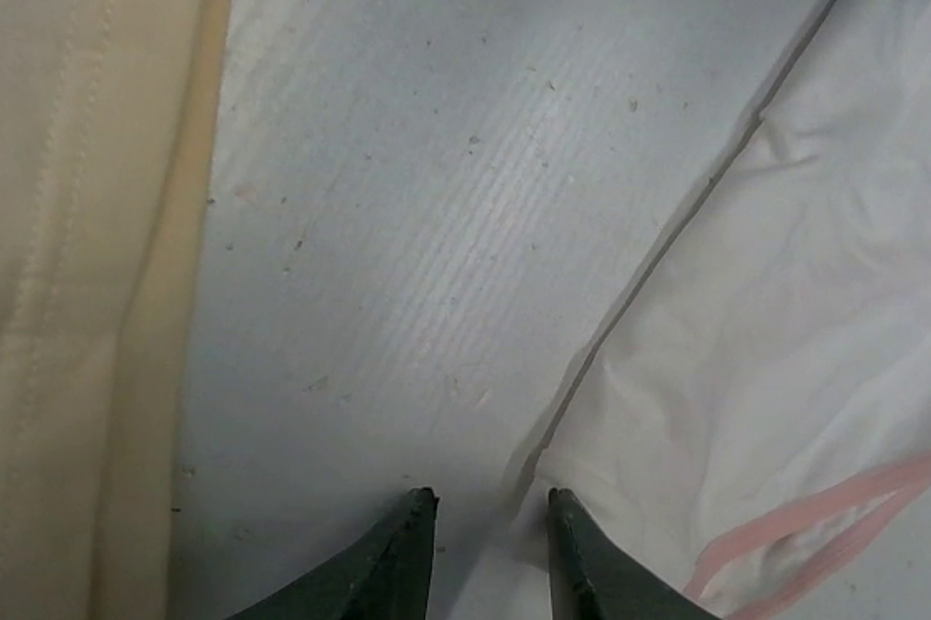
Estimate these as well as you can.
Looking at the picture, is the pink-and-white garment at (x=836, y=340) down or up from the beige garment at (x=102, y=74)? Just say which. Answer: Down.
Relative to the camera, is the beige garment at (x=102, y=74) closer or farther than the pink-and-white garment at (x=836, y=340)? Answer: Closer.
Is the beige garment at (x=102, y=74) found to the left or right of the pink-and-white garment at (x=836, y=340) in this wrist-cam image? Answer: Left.
